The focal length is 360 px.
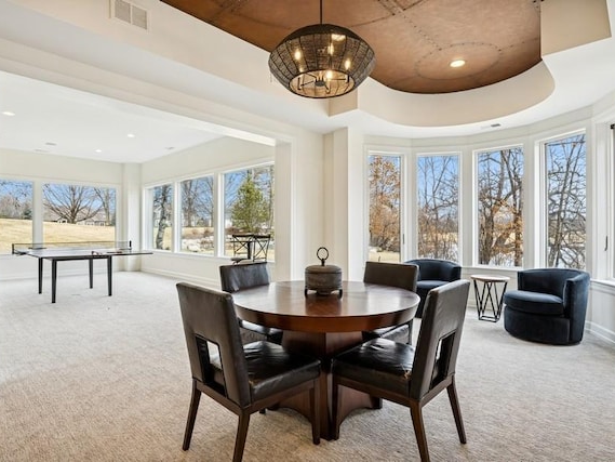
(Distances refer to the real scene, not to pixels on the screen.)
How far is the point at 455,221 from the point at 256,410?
4923 mm

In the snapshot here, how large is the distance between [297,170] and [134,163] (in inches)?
259

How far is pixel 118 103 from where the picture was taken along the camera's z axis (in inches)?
138

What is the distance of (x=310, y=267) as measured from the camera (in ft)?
8.05

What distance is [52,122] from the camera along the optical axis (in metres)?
6.23

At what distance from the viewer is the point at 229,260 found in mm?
7054

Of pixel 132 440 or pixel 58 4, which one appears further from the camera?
pixel 58 4

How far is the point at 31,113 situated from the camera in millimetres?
5724

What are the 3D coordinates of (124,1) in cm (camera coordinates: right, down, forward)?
(-144, -181, 285)

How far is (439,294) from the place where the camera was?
5.77 ft

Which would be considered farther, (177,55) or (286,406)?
(177,55)

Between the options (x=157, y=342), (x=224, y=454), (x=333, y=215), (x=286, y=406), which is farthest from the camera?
(x=333, y=215)

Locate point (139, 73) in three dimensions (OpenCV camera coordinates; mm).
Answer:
(-1567, -1476, 3382)

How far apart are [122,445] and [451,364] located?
1.89 m

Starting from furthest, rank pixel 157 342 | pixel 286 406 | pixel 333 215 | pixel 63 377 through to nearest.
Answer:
pixel 333 215, pixel 157 342, pixel 63 377, pixel 286 406

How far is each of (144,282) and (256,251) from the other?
2866mm

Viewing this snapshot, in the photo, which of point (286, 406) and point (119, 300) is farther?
point (119, 300)

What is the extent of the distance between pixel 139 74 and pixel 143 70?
3.8 inches

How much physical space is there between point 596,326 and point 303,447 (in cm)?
402

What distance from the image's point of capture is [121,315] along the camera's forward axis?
495 centimetres

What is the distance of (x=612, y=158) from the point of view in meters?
4.21

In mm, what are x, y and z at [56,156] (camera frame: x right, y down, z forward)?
(-6133, -1824, 8803)

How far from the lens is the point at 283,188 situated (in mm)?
5225
